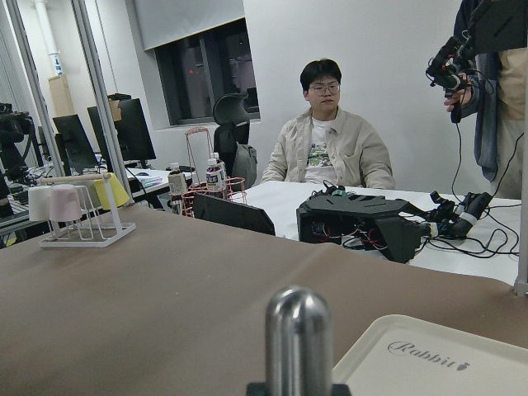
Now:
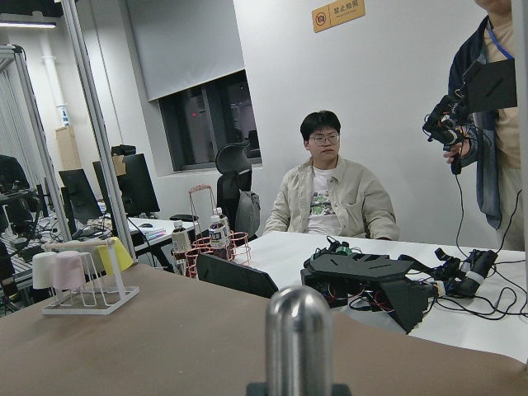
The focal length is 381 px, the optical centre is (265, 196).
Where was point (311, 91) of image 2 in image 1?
[313, 42]
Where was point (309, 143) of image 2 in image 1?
[309, 93]
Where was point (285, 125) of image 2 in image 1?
[285, 79]
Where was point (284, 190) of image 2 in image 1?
[281, 142]
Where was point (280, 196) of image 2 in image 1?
[277, 148]
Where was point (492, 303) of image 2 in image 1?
[483, 243]
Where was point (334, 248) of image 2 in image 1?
[330, 192]
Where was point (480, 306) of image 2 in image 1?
[471, 246]
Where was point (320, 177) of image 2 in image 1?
[319, 129]
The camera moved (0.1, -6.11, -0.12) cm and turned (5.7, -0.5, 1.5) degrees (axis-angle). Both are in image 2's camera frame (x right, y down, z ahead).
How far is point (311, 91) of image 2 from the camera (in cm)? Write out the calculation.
Match in image 1: (313, 42)
Lens distortion: small
With the camera's turn undone = (313, 42) rotated by (-5.7, 0.5, -1.5) degrees = (311, 83)
Parallax in y = 83 − 91 = -8 px, too small to triangulate
Depth by eye ≈ 282.8 cm
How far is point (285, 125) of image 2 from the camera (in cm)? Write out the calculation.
Match in image 1: (285, 79)
Lens distortion: small
With the camera's turn undone = (285, 79) rotated by (-5.7, 0.5, -1.5) degrees = (285, 119)
Parallax in y = 119 − 125 = -6 px, too small to triangulate
Depth by eye ≈ 306.5 cm
